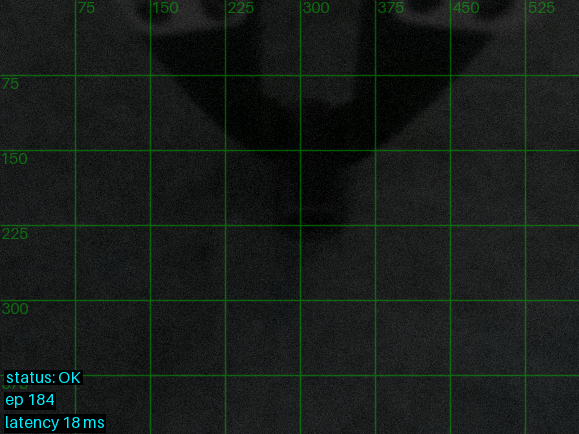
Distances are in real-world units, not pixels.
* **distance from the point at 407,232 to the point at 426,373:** 4 cm
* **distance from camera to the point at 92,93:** 13 cm
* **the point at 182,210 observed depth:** 12 cm
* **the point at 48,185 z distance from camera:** 12 cm
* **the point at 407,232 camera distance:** 12 cm
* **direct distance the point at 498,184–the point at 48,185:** 13 cm
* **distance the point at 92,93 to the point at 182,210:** 5 cm
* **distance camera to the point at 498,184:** 12 cm
